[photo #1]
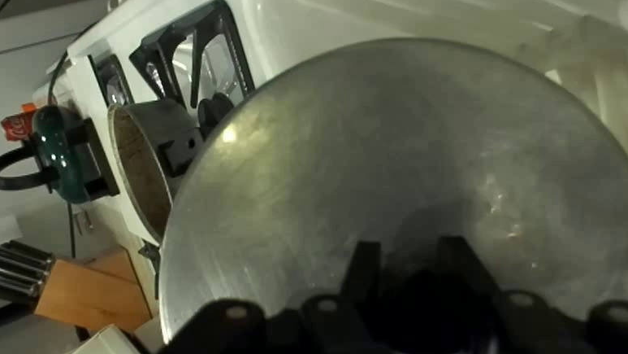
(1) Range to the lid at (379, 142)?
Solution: about 16.5 centimetres
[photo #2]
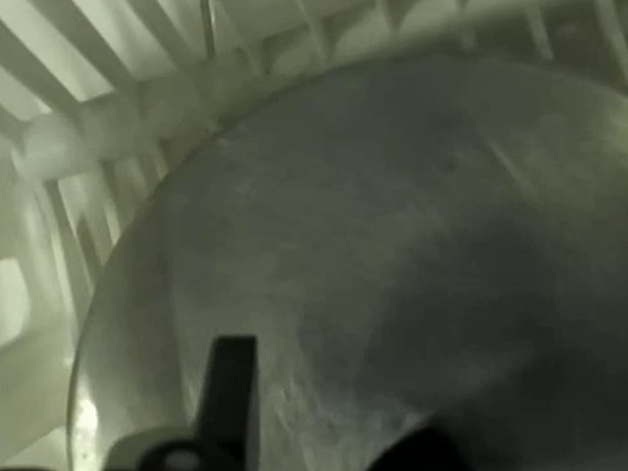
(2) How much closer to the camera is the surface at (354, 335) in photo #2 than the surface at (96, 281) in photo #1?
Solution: 111.4 centimetres
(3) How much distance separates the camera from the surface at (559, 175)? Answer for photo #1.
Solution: about 16.1 centimetres
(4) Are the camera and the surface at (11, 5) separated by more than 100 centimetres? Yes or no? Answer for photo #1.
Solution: yes
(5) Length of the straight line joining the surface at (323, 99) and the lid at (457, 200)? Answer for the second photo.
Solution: about 3.1 centimetres
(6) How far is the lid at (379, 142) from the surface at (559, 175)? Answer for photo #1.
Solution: about 4.8 centimetres
